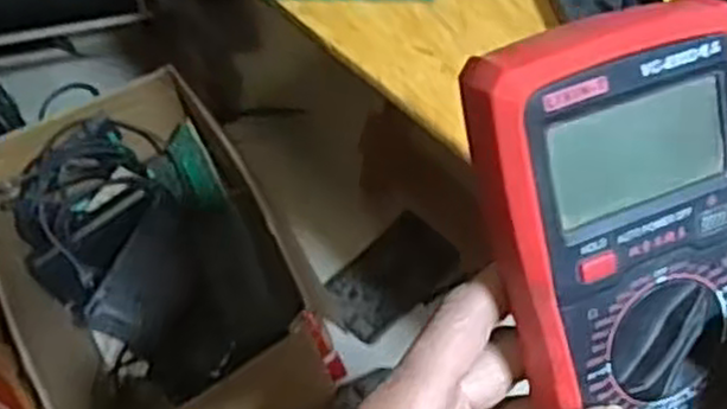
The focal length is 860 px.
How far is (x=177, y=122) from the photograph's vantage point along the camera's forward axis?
3.665ft

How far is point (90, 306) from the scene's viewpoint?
0.952m

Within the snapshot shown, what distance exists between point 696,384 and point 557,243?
84mm

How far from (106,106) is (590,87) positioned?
878mm

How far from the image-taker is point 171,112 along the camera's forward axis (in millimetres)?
1106

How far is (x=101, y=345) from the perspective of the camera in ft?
3.436

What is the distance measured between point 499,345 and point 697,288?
7.5 cm

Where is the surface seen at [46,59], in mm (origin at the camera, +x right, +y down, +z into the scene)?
(-429, -204, 1298)

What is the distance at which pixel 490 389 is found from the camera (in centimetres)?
30.8

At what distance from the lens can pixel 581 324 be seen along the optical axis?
0.882 ft

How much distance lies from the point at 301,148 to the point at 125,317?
333 millimetres

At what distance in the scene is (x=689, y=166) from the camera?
265 millimetres

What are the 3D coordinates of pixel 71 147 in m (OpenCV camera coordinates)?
(-0.311, -0.064, 1.022)

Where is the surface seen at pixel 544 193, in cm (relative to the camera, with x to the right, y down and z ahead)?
(5.4, -0.3, 25.1)

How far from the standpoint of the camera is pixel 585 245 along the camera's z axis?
0.857 feet

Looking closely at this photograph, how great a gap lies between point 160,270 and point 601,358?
795 mm

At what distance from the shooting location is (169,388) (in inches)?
37.83
